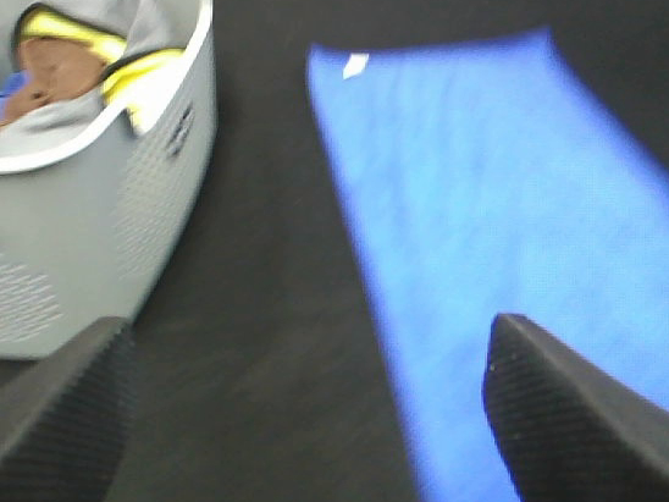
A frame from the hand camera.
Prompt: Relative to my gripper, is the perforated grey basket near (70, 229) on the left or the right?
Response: left

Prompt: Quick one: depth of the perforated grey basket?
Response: 341 millimetres

